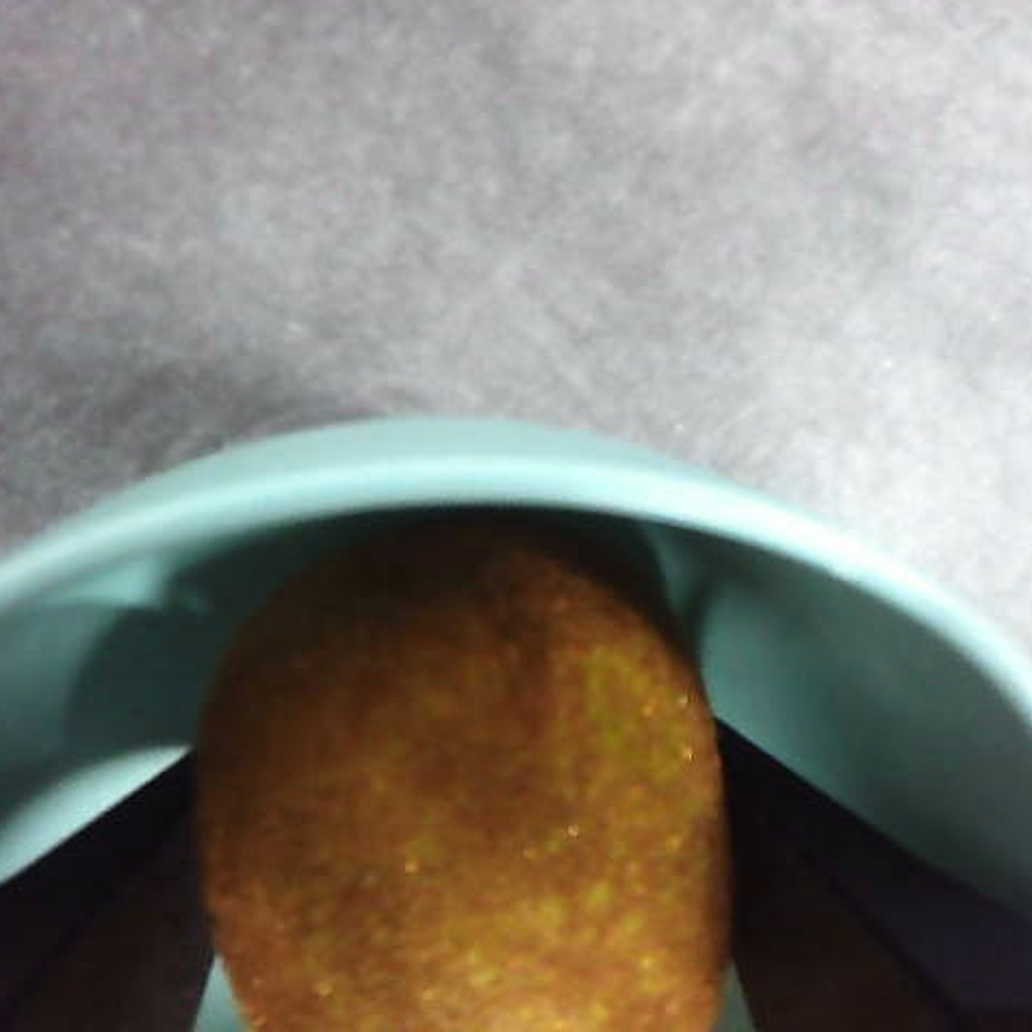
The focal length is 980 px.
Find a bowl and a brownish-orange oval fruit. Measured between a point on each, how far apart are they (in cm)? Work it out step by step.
Bowl: at (40, 690), depth ~ 10.3 cm
Brownish-orange oval fruit: at (465, 827), depth ~ 8.6 cm
Difference across the image ~ 4.5 cm
Depth difference = 10.3 - 8.6 = 1.7 cm
Straight-line distance = sqrt(difference across the image**2 + depth difference**2) = sqrt(4.5**2 + 1.7**2) = 4.8 cm
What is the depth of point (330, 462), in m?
0.07
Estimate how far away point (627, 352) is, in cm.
12.0
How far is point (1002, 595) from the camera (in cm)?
13.8
